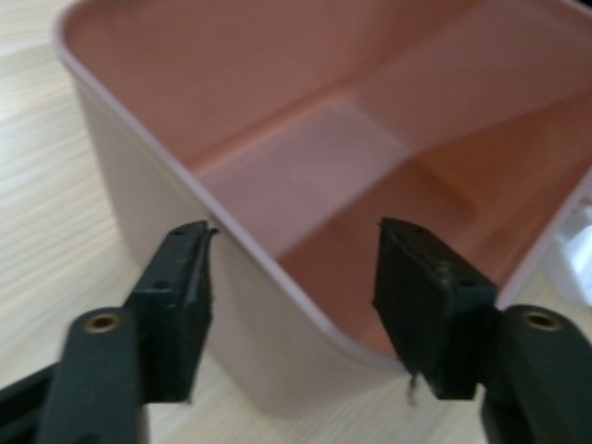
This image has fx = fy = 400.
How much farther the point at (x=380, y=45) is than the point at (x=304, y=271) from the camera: 4.7 centimetres.
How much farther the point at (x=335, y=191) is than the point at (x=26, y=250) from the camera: 6.9 centimetres.
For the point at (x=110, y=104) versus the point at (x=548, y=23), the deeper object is the point at (x=548, y=23).
